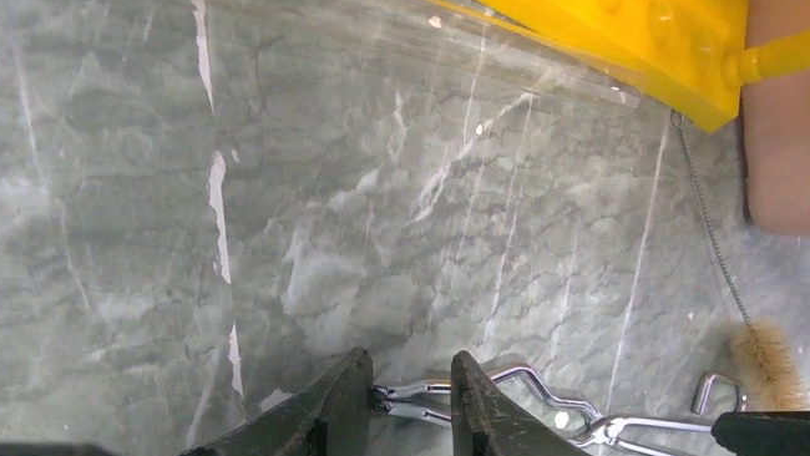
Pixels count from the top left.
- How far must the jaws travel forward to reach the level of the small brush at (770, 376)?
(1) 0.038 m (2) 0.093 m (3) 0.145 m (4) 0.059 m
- (4)
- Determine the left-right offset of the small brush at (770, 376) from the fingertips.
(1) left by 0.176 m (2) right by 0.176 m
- (2)
